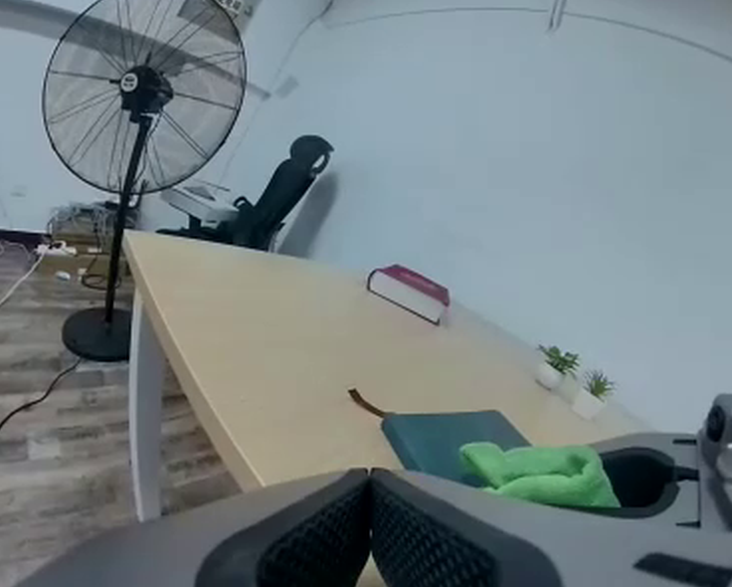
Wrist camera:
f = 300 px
Please tell me the depth of the spot at (510, 281) as seen from the camera.
Options: 1726 mm | 1061 mm
1061 mm

Is the spot at (406, 209) in front of the spot at (589, 333), as seen from the camera?
Options: Yes | No
No

Find the distance between the spot at (382, 211) and the camera.
Options: 2971 mm | 1430 mm
1430 mm

Which is nearer in depth, the spot at (335, 349) or the spot at (245, 265)?
Options: the spot at (245, 265) | the spot at (335, 349)
the spot at (335, 349)

